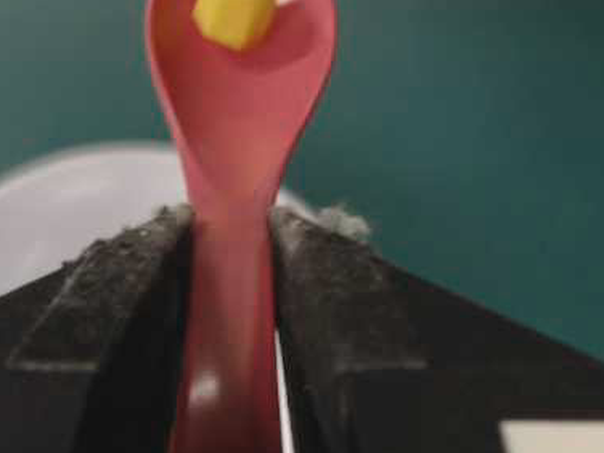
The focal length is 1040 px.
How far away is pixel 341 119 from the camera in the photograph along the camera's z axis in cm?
44.4

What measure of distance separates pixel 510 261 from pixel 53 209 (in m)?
0.182

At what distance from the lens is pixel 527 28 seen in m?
0.483

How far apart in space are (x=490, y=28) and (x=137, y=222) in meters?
0.202

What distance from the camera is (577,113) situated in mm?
463

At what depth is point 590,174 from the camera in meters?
0.448

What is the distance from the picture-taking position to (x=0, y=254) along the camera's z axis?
0.350m

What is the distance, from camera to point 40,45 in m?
0.442

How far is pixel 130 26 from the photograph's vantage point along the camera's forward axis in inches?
17.83

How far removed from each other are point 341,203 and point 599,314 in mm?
110

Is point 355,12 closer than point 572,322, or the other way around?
point 572,322

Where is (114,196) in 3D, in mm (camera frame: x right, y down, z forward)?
(-65, -10, 363)

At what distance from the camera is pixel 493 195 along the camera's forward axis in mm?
436

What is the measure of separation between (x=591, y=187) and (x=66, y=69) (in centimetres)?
22.7

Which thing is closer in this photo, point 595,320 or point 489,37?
point 595,320

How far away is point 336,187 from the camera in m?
0.427

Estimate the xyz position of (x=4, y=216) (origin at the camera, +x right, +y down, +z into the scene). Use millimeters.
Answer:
(-100, -3, 346)

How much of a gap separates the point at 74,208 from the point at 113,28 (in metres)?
0.122

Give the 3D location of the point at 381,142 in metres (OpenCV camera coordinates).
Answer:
(0.033, -0.036, 0.441)

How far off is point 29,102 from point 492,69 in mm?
202

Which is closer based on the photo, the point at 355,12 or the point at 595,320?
the point at 595,320
